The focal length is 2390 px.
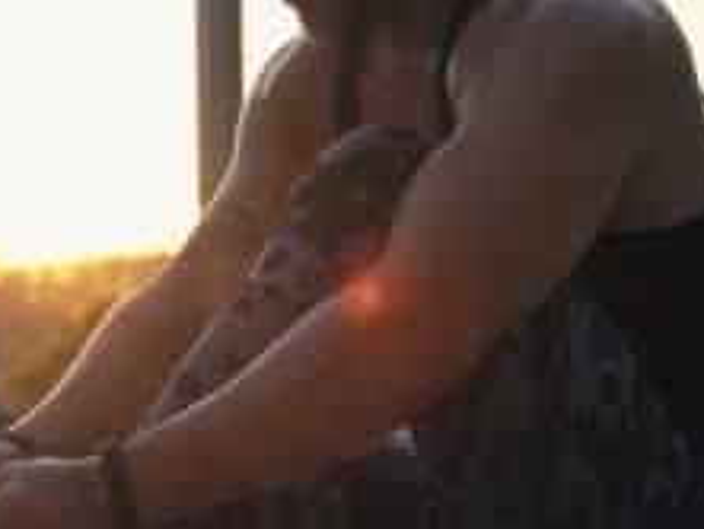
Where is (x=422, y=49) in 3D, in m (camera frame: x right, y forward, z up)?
(0.06, 1.91, 0.17)

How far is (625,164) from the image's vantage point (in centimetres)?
170

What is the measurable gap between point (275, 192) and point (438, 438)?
41cm

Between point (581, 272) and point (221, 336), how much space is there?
0.27 meters

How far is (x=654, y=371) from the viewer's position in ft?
5.94

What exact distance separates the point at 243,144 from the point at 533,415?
1.71ft

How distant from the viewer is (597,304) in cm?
174

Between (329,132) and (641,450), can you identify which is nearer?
(641,450)

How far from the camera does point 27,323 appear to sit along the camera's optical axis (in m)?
55.4

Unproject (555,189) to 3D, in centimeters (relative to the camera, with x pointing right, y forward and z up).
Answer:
(14, 164, 5)

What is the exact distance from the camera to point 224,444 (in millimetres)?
1641

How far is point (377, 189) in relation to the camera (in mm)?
1737

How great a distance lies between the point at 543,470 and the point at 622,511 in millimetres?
69

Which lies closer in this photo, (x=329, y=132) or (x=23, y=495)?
(x=23, y=495)

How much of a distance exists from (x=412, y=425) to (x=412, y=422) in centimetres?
1

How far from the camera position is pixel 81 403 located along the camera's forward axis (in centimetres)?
200

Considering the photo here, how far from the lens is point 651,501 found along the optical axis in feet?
5.90

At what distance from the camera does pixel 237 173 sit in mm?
2164

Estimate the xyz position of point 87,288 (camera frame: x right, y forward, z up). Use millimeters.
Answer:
(-5549, 49951, -502)

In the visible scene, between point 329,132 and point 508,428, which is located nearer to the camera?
point 508,428

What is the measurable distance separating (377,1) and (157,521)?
473 millimetres
